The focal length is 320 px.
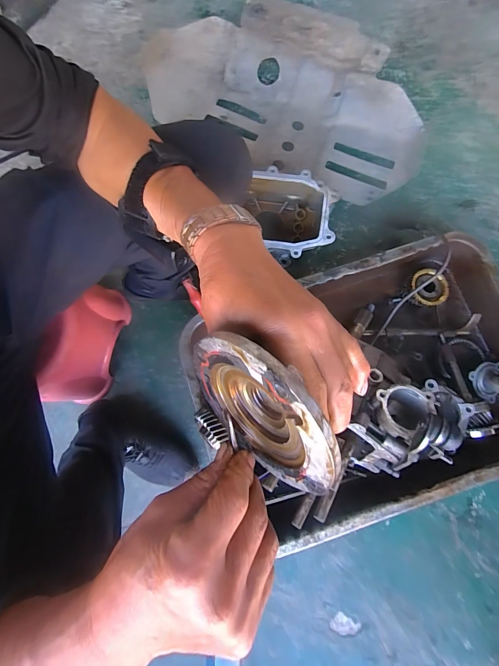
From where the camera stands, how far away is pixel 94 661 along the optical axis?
0.208 m

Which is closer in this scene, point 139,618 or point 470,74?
point 139,618

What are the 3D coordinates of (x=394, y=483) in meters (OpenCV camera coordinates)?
(0.263, 0.260, 0.629)

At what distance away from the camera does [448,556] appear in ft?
2.226

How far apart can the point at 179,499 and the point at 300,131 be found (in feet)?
2.657

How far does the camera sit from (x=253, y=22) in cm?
67.9

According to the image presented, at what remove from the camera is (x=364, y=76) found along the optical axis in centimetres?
69.3

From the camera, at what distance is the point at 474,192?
73.9 centimetres

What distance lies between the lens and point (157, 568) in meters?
0.185

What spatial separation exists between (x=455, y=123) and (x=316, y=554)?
1018 mm

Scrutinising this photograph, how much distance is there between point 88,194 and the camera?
0.331 m

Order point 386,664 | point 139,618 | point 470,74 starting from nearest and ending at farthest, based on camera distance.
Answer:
point 139,618 < point 386,664 < point 470,74

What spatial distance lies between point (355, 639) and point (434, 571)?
0.627ft

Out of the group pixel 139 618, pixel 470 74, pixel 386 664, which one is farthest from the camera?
pixel 470 74

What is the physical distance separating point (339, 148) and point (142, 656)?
2.838 ft

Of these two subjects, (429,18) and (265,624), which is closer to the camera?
(265,624)

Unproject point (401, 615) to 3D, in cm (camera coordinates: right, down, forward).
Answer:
(28.4, 51.1, 67.5)

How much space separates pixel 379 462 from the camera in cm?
55.1

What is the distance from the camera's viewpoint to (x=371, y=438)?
502mm

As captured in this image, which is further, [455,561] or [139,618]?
[455,561]

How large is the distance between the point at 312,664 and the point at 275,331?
787 mm

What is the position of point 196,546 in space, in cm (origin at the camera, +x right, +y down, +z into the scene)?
(-2.8, 10.8, 18.4)

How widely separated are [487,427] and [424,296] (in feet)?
0.854
